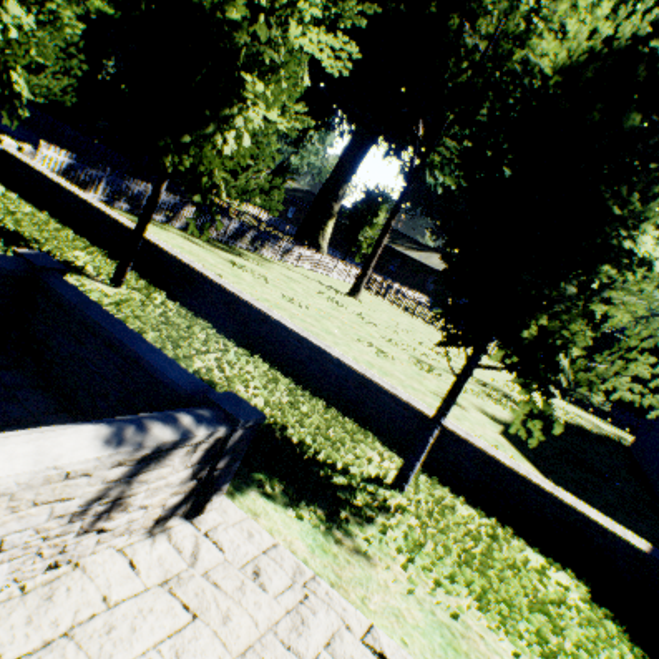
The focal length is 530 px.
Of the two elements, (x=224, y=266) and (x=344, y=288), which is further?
(x=344, y=288)

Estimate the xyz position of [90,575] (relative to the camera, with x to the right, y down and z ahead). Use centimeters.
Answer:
(-166, 170, 366)

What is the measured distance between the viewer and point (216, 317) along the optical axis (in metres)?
11.4

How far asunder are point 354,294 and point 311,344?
66.6ft

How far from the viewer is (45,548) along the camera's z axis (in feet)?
11.0

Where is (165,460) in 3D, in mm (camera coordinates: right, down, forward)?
(-1253, 991, 4011)

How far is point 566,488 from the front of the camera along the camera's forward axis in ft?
41.8

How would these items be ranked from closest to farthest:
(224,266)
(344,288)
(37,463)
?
(37,463) < (224,266) < (344,288)

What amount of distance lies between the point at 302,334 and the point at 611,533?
611 centimetres

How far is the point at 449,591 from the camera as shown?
5.72 m

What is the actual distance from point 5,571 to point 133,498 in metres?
0.92

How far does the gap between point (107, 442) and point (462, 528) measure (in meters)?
5.60

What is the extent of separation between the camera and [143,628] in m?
3.49

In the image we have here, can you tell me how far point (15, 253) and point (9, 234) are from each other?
478cm

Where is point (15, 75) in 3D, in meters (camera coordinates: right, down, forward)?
(-7.61, -6.15, 12.51)

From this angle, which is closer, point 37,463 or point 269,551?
point 37,463

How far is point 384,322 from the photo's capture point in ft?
87.7

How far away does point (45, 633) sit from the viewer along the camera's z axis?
3.12 metres

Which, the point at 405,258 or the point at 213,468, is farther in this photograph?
the point at 405,258

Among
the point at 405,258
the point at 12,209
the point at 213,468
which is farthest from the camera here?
the point at 405,258

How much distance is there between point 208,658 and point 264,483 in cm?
251

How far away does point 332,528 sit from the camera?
583cm

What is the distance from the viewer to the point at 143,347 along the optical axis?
519 centimetres
